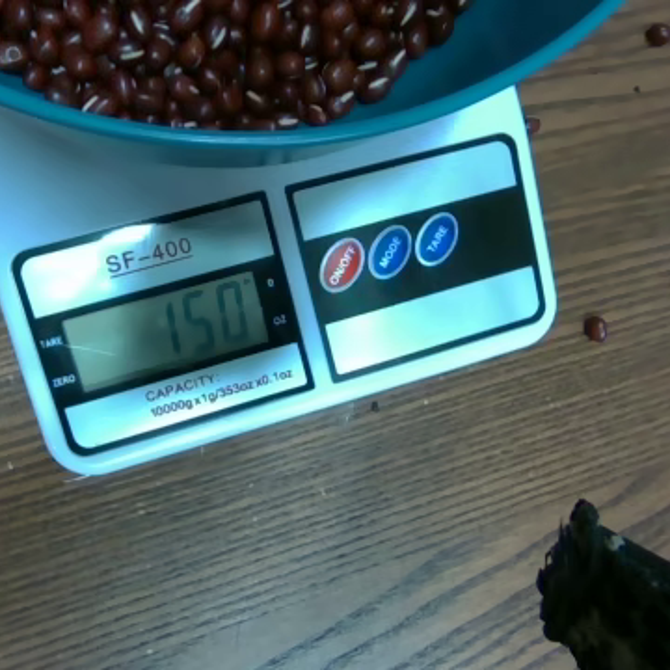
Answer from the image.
From the fingertips, the distance to the scale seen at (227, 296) comes to 0.082 meters.
